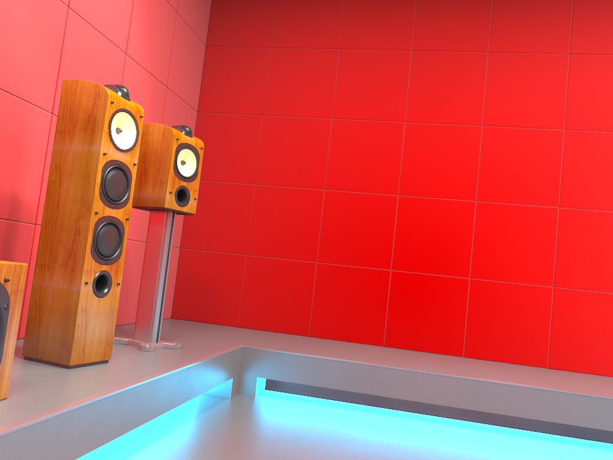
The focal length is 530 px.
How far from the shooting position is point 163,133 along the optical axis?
2468mm

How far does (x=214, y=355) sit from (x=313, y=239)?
139 cm

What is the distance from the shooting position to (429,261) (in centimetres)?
345

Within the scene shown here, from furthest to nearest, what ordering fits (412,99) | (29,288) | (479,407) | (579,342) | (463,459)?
(412,99) → (579,342) → (479,407) → (29,288) → (463,459)

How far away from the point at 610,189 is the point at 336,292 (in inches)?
72.2

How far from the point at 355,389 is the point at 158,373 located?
1.14 metres

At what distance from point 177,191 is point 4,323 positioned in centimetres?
119

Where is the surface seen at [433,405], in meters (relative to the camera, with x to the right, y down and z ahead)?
(0.67, 0.92, 2.79)

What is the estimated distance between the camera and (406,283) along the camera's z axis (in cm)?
347

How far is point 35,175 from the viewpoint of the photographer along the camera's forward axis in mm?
2300

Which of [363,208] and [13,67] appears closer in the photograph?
[13,67]

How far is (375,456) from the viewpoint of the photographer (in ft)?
6.69

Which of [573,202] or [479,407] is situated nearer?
[479,407]

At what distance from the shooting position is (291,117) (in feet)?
12.3

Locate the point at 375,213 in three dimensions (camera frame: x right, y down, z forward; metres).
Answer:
(0.46, -0.11, 3.55)

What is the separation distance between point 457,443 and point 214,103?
2.75m

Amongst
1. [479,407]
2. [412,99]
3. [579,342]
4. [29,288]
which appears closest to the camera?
[29,288]

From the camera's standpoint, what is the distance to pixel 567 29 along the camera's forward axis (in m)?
3.43

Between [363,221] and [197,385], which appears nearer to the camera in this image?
[197,385]

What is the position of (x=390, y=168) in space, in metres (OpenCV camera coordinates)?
(0.56, -0.41, 3.57)

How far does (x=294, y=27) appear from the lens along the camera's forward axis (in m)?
3.80

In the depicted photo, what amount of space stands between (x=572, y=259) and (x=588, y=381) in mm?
769

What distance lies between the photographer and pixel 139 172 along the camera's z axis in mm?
2517
